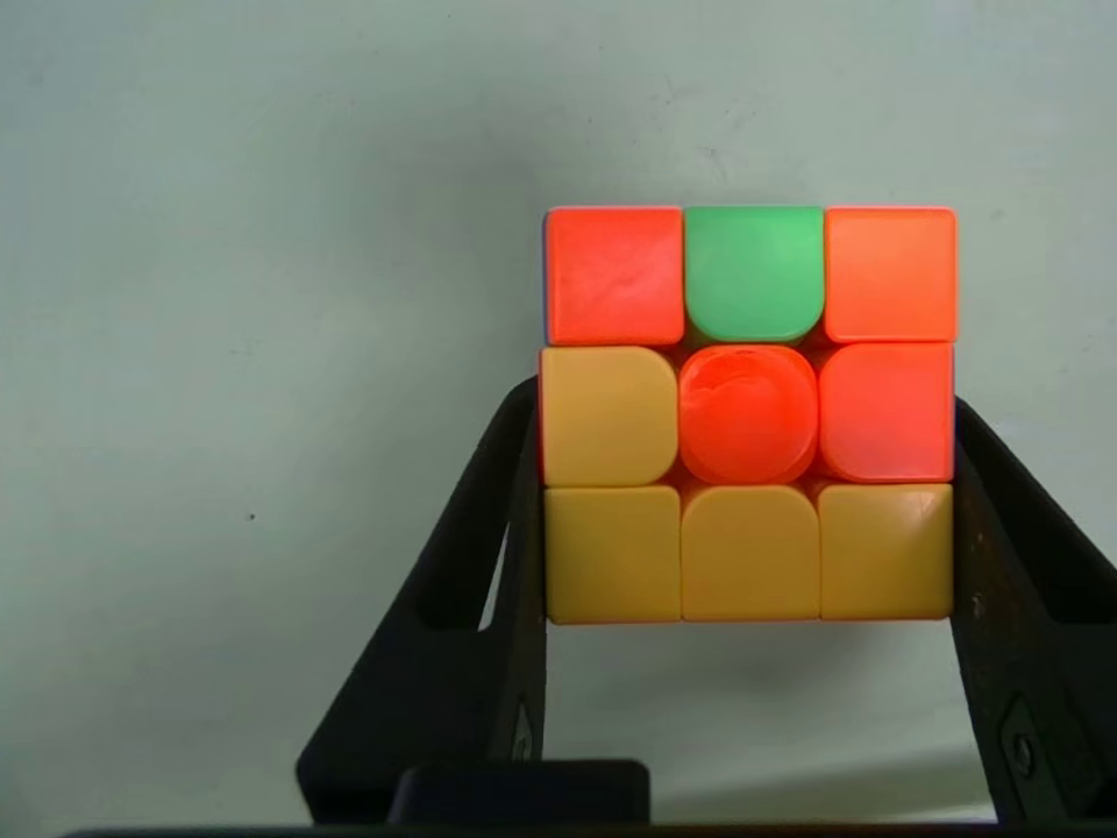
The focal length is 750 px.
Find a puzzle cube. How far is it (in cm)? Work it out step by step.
Position in the image: (749, 414)
Edges: (749, 345), (749, 484)
Size in the image = 484 − 345 = 139 px
Real size ≈ 2.1 cm
Depth = focal length × real size ÷ size in the image = 750 × 2.1 ÷ 139 = 11.3 cm
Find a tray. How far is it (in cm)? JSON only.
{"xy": [219, 350], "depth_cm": 17.6}
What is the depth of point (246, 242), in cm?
17.4
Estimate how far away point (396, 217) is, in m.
0.169
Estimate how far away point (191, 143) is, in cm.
17.6
